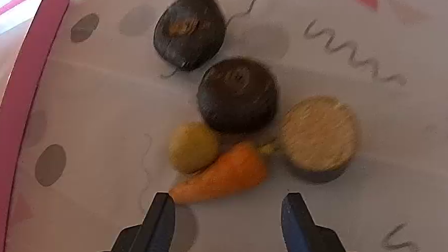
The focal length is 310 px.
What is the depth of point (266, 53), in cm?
18.6
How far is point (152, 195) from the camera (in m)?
0.165
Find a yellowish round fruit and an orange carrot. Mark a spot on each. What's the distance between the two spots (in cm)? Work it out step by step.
Yellowish round fruit: at (193, 148), depth: about 15.0 cm
Orange carrot: at (220, 174), depth: about 14.5 cm
Difference across the image: about 1.8 cm
Depth difference = 15.0 - 14.5 = 0.5 cm
Total distance = sqrt(difference across the image^2 + depth difference^2) = sqrt(1.8^2 + 0.5^2) = 1.9 cm
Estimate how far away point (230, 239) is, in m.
0.145
